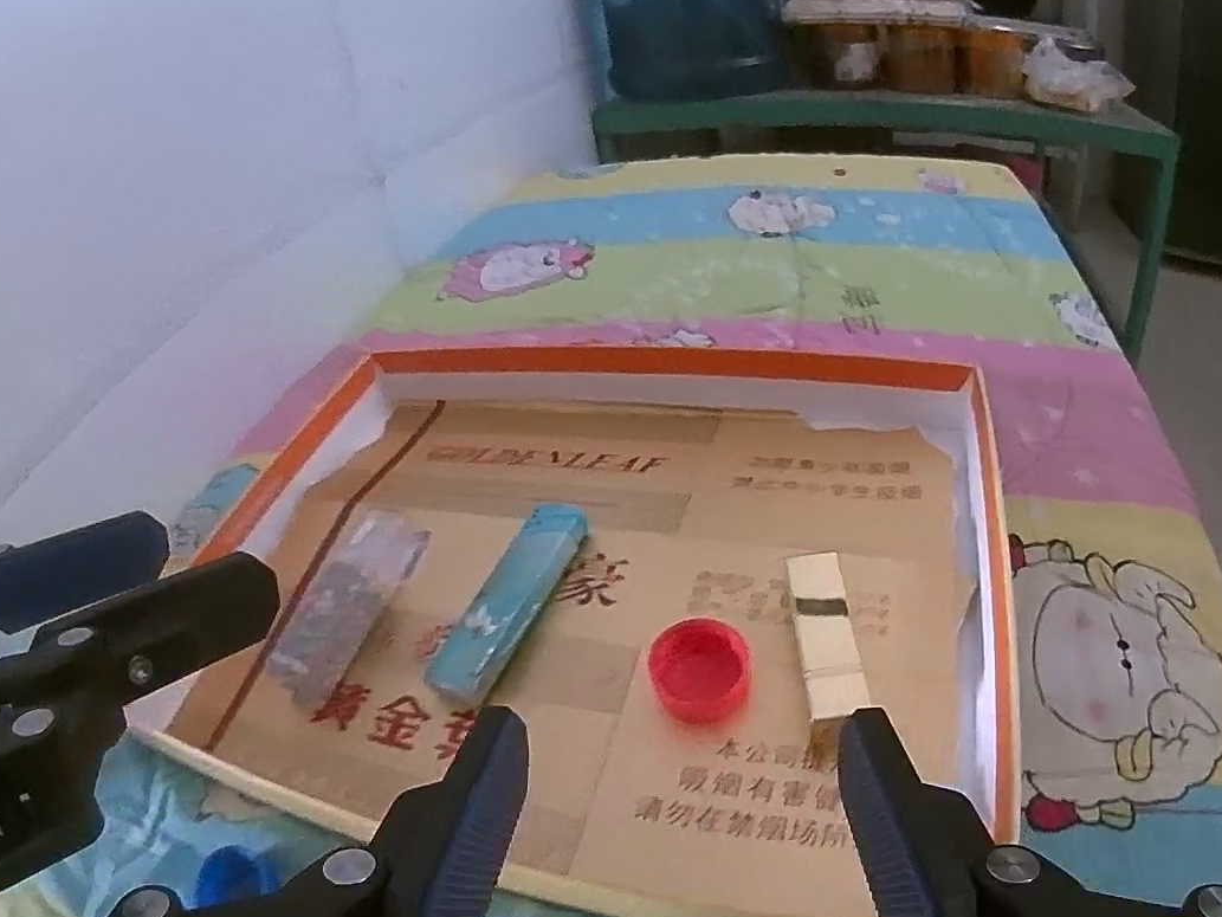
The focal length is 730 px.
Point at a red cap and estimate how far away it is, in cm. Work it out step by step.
Position in the image: (698, 660)
Edge pixels: (654, 685), (748, 654)
Span in the image = sqrt((748 - 654)^2 + (685 - 654)^2) = 99 px
Real span ≈ 3.0 cm
Depth = focal length * real span / span in the image = 730 * 3.0 / 99 = 22.1 cm
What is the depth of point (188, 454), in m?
0.35
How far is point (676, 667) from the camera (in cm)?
22.3
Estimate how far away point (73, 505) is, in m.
0.27
